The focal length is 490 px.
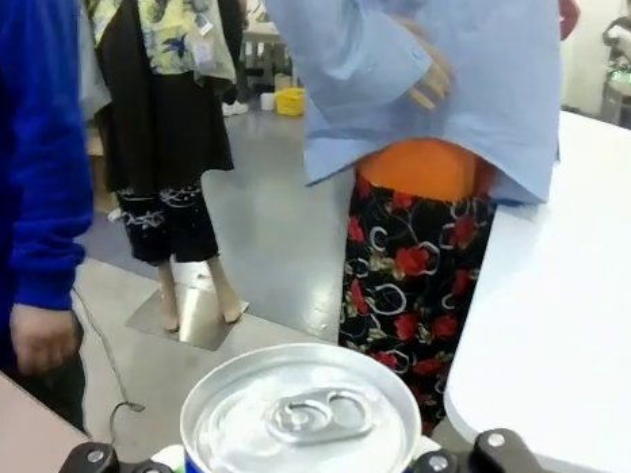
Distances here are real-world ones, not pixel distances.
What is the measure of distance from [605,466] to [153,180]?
1.433 meters

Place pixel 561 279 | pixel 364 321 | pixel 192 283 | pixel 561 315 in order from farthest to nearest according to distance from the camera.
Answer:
1. pixel 192 283
2. pixel 364 321
3. pixel 561 279
4. pixel 561 315

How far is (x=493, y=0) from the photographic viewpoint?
1.617ft

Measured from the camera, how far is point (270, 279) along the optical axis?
2067 mm

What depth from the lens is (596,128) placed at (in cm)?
110.0

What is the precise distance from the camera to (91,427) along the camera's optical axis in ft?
4.415

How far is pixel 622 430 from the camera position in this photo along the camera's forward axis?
0.978ft

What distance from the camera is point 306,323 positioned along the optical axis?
6.005 feet

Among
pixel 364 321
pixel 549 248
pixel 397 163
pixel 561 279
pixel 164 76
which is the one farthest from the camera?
pixel 164 76

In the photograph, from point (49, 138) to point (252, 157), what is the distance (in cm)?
286.9

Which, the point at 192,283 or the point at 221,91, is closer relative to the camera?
the point at 221,91

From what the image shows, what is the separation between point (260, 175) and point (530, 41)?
8.661 ft

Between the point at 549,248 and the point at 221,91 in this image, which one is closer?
the point at 549,248

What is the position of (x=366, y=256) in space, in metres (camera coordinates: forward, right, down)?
(0.709, 0.074, 0.029)

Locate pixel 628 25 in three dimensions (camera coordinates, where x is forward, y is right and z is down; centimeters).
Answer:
(346.2, 282.5, -193.6)

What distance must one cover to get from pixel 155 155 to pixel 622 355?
53.48 inches

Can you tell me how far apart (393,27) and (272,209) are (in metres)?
2.213

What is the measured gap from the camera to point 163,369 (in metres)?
1.596

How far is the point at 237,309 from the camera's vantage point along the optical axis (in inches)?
73.46

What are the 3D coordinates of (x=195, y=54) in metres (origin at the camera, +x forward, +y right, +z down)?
(1.279, -0.329, -0.513)

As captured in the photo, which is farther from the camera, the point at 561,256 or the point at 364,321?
the point at 364,321

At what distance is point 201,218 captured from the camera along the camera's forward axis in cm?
167.2

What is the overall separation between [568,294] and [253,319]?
1500 millimetres
